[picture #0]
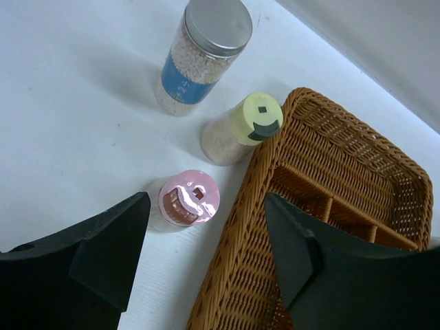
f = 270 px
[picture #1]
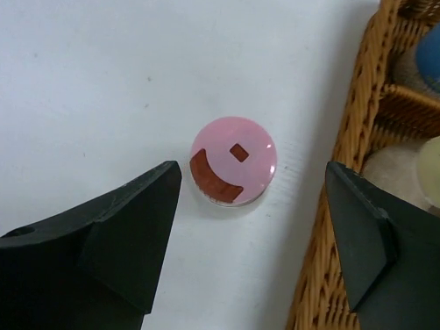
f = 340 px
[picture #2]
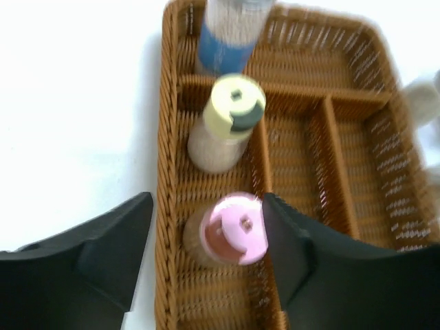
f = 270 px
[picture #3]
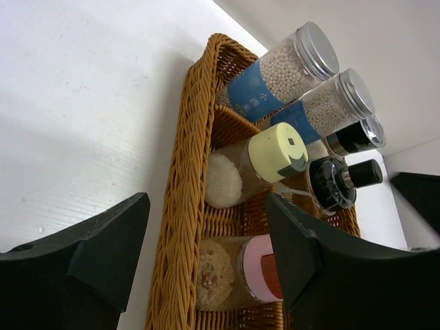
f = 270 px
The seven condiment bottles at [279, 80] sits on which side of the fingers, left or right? right
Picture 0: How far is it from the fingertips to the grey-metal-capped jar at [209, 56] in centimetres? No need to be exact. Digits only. 13
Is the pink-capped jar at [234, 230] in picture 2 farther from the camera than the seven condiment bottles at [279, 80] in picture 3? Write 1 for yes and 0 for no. 0
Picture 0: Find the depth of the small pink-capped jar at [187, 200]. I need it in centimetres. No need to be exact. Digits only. 22
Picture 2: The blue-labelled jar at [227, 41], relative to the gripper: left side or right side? right
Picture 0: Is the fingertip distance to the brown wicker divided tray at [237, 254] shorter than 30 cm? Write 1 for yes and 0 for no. 1
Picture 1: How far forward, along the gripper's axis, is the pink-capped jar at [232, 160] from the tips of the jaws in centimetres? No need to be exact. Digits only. 2
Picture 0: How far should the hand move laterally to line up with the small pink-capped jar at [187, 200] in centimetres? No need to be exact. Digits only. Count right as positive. -2
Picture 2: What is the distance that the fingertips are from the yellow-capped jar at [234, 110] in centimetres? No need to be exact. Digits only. 9
